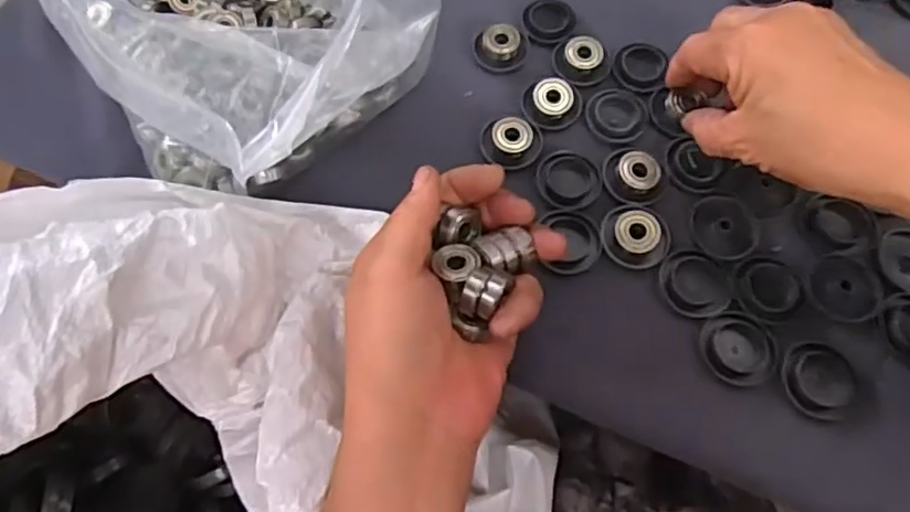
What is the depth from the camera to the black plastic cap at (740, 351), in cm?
31.9
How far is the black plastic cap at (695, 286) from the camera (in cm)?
33.4
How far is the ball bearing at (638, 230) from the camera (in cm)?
34.5
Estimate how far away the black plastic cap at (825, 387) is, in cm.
31.0
